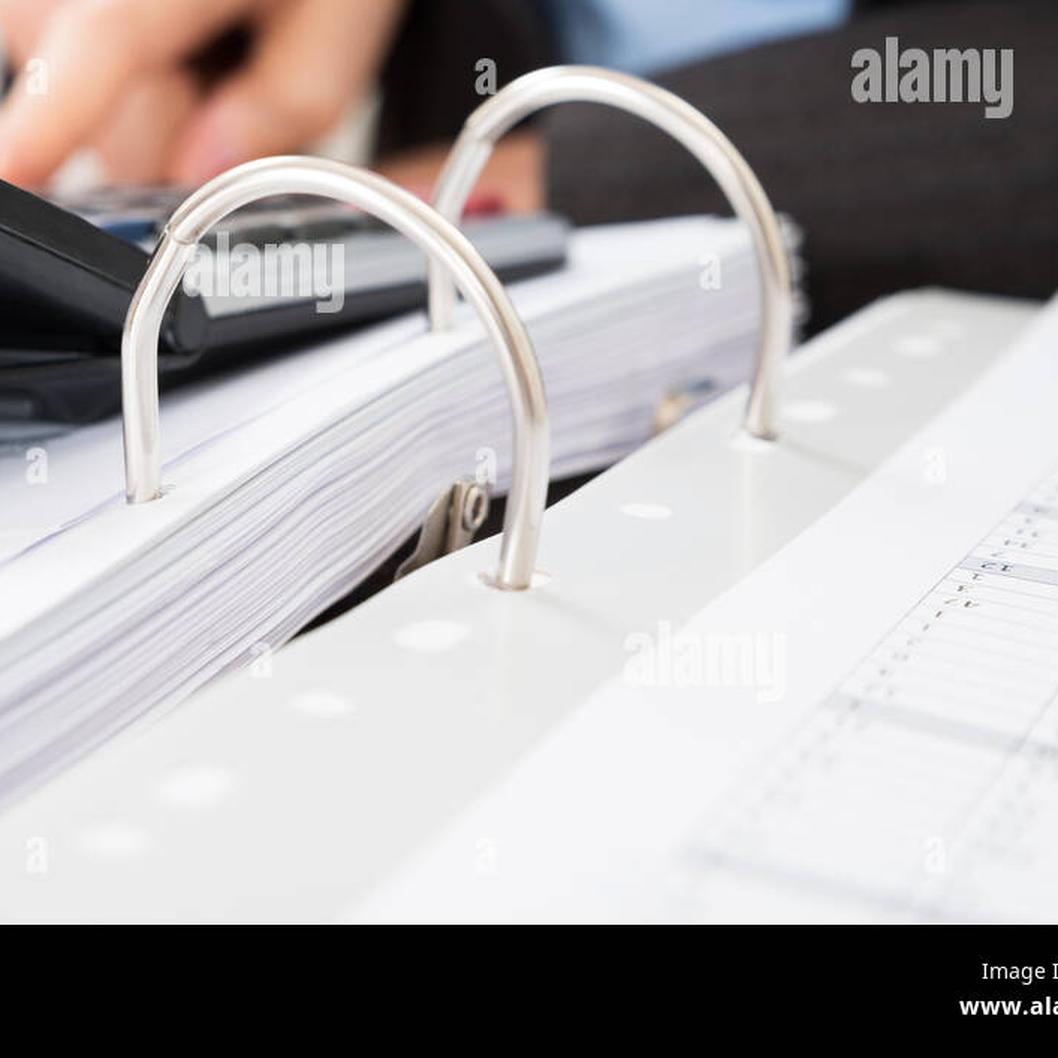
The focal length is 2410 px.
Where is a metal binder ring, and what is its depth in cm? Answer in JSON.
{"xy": [437, 255], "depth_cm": 34.1}
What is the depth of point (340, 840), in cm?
29.6
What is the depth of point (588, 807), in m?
0.300
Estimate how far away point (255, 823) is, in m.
0.298
